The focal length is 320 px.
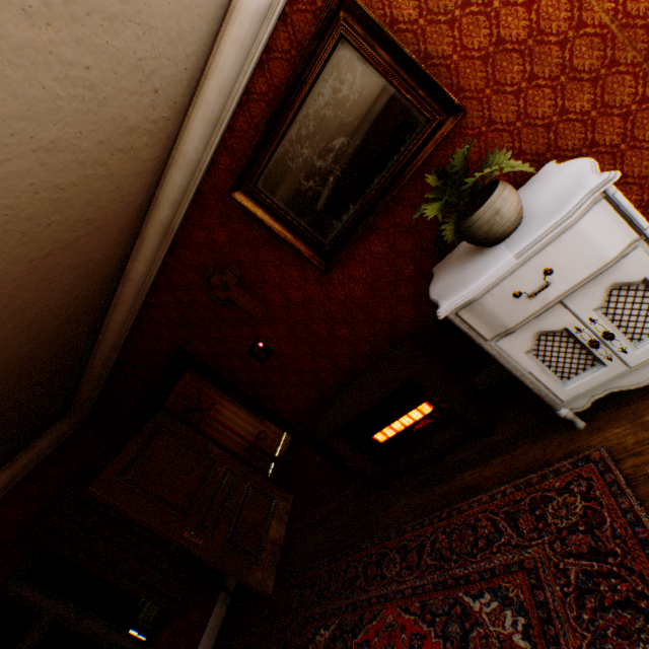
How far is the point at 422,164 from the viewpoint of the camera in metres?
2.10

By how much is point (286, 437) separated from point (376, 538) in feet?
12.7

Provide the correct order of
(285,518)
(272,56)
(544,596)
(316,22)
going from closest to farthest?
(544,596) < (316,22) < (272,56) < (285,518)

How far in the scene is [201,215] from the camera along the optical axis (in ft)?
8.80

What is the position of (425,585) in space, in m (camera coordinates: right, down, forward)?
(0.67, 1.74, 2.16)

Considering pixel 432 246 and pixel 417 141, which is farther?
pixel 432 246

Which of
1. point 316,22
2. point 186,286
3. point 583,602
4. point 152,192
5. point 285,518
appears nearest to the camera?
point 583,602

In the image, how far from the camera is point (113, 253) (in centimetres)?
262

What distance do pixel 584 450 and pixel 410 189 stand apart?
1.96m

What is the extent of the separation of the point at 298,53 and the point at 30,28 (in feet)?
4.54

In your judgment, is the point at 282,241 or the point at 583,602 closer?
the point at 583,602

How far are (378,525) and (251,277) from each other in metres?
2.49

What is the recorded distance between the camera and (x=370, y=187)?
2.28 meters

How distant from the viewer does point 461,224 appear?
1.74 meters

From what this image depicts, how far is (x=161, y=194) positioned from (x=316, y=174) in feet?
4.06

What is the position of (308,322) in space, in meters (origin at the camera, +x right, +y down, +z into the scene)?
(-0.14, -0.01, 2.99)

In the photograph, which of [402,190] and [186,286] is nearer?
[402,190]

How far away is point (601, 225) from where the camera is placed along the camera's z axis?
144cm

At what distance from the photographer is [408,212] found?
7.64 ft

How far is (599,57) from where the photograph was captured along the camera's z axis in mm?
1734

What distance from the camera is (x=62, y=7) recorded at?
46.2 inches

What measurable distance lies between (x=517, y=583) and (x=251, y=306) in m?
2.62

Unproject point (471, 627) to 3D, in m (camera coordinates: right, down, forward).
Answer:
(0.81, 1.68, 1.80)
